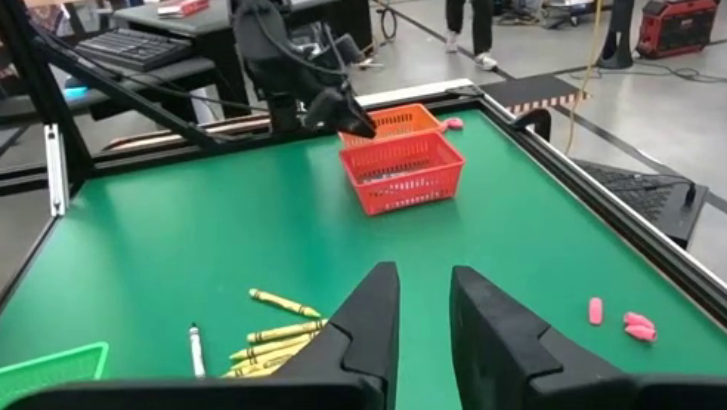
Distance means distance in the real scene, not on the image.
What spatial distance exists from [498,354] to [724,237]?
6.918 feet

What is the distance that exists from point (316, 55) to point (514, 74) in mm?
2873

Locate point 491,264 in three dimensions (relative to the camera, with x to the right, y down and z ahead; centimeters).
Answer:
(14.4, 6.6, 53.3)

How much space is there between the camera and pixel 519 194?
63.8 centimetres

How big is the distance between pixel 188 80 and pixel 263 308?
2.599 feet

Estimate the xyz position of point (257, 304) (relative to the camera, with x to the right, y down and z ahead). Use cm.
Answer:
(-11.4, 10.7, 52.3)

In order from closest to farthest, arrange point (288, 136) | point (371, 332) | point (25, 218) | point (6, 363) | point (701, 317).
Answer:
point (371, 332)
point (701, 317)
point (6, 363)
point (288, 136)
point (25, 218)

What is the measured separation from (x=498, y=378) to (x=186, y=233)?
0.636m

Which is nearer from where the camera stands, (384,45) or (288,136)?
(288,136)

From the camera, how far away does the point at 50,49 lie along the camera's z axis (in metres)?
0.729

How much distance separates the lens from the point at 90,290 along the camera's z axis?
1.883ft

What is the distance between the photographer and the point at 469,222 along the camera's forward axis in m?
0.601

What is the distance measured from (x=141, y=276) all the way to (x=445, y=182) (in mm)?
397

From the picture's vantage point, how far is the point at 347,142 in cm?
76.4

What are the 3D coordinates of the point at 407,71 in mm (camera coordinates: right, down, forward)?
(316, -952, 3423)

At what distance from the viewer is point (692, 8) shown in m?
3.186

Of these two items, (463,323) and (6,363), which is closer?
(463,323)

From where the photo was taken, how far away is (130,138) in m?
0.909

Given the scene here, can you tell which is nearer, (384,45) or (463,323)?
(463,323)

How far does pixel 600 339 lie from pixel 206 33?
3.550 ft

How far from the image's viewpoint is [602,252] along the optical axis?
525 mm

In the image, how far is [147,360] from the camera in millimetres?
474

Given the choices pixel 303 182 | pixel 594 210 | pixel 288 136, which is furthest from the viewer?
pixel 288 136
